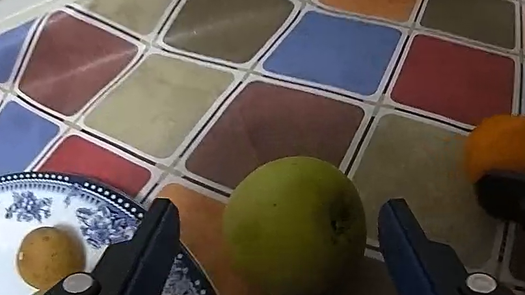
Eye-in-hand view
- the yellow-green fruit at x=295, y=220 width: 2 inches
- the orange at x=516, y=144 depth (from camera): 5 inches
